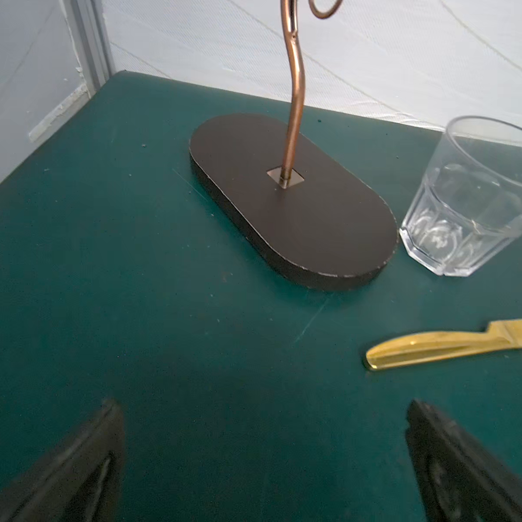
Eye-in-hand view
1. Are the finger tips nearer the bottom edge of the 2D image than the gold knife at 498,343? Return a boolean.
True.
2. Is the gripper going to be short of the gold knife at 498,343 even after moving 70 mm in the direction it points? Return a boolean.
True
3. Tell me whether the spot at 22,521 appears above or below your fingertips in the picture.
Below.
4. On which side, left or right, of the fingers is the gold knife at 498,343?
Right.
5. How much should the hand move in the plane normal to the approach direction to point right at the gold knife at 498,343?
Right 154 mm, down 52 mm.
